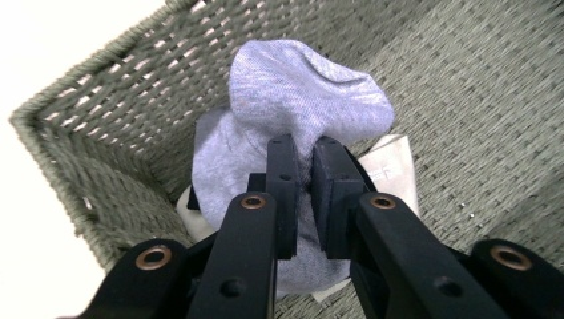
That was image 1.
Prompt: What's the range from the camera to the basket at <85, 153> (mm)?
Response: 162

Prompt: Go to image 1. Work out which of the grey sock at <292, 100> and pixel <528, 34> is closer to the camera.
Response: grey sock at <292, 100>

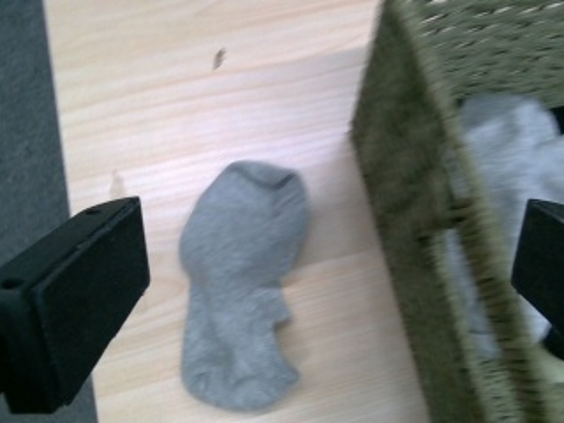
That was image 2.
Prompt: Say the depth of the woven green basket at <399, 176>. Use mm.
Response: 175

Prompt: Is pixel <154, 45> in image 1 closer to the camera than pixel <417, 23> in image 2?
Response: no

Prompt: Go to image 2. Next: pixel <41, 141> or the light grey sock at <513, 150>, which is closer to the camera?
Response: light grey sock at <513, 150>

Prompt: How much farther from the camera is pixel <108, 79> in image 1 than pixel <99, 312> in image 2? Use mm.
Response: 80

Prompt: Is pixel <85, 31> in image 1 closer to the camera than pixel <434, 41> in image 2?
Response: no

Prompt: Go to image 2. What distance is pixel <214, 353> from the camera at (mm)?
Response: 218

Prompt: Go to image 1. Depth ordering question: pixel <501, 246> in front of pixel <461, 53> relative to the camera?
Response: yes

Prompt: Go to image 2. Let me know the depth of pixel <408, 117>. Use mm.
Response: 150

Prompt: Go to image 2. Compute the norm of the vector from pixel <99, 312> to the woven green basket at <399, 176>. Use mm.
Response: 139

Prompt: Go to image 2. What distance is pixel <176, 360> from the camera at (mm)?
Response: 222

